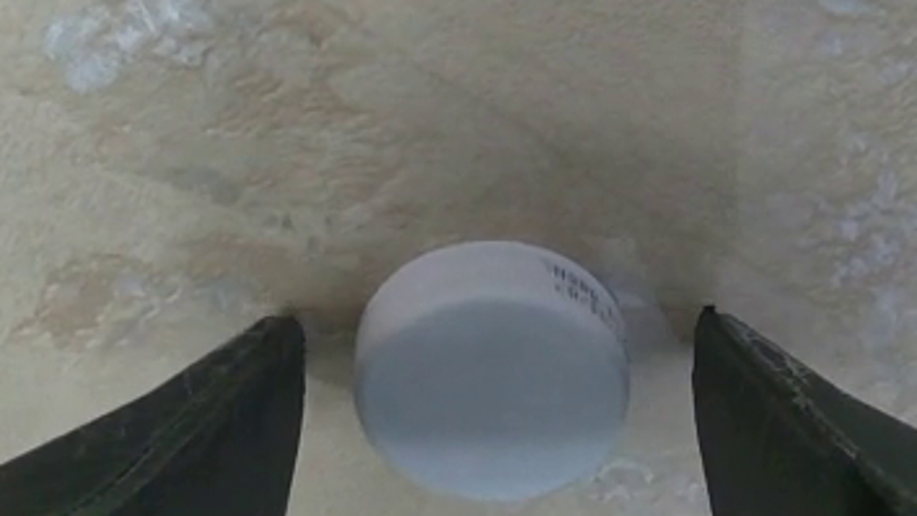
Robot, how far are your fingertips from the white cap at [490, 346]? 1.2 centimeters
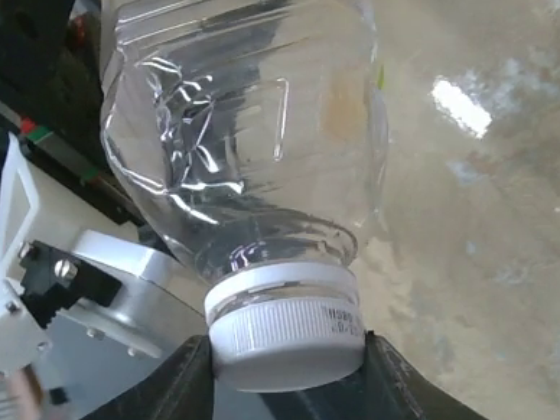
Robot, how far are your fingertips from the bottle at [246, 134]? 5.4 centimeters
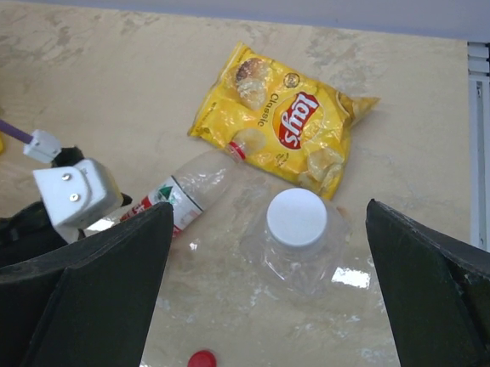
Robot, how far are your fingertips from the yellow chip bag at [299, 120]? 31.9 centimeters
